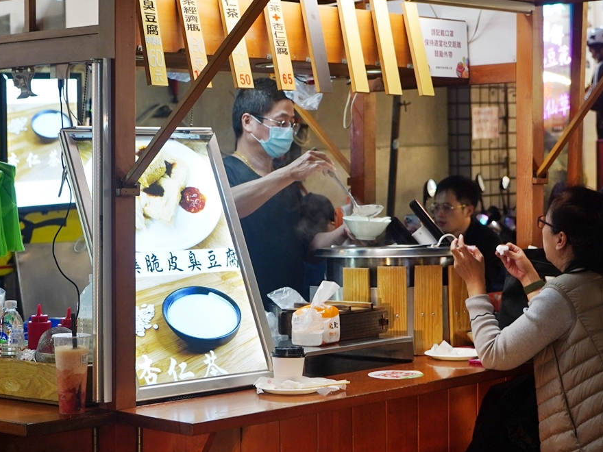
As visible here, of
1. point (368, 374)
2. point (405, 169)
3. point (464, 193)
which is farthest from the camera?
point (405, 169)

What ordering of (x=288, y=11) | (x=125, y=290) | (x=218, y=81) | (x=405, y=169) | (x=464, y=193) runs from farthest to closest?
(x=405, y=169) → (x=218, y=81) → (x=464, y=193) → (x=288, y=11) → (x=125, y=290)

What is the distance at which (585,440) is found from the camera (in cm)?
337

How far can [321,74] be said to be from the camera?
4170mm

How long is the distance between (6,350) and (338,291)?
4.85ft

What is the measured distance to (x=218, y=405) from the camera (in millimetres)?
3054

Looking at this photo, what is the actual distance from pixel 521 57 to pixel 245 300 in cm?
219

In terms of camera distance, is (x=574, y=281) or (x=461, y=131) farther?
(x=461, y=131)

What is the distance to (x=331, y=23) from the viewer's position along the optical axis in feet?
14.7

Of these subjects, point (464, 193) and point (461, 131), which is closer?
point (464, 193)

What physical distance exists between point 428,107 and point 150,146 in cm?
610

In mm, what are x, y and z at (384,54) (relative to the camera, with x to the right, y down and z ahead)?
(371, -766, 4263)

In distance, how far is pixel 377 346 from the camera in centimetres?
381

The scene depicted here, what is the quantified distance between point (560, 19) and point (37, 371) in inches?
252

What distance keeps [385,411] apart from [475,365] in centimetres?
44

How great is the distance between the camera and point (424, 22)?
5.36m

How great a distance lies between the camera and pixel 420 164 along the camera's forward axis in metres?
8.77

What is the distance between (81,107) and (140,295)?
97cm

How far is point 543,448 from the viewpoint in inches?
137

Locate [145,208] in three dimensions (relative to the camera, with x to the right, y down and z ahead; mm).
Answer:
(-568, -64, 3487)

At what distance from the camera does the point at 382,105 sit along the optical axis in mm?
8465

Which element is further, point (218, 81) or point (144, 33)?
point (218, 81)

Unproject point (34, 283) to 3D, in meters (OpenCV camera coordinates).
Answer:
(-1.85, 0.40, 6.62)
